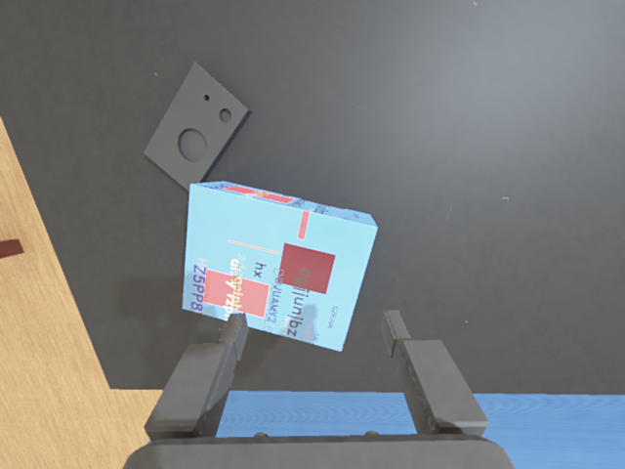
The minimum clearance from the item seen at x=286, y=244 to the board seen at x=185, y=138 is 1.7 centimetres.
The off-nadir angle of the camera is 16 deg.
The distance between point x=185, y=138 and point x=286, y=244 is 16.9 centimetres.
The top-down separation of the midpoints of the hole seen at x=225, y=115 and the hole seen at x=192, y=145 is 4.9 centimetres.
